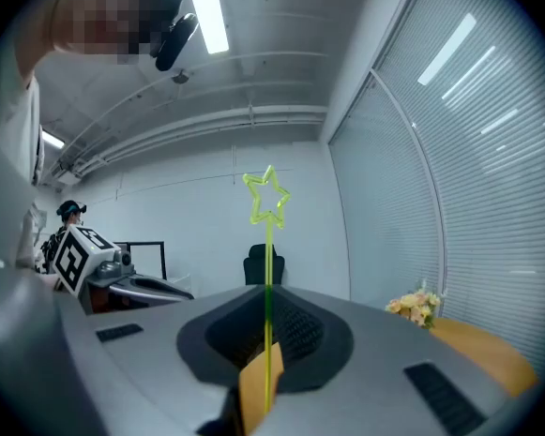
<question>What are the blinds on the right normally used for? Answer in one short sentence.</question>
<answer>They are normally used to block light and give privacy.</answer>
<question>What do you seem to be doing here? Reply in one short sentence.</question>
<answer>I seem to be handling a yellow-green wand with a star-shaped end above a grey surface.</answer>
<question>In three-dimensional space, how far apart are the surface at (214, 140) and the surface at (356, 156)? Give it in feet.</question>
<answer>6.8 ft.</answer>
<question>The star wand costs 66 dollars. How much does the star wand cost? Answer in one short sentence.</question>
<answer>The star wand costs 66 dollars.</answer>
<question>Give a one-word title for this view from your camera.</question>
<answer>Star</answer>
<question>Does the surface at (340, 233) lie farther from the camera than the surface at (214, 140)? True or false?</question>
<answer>False.</answer>
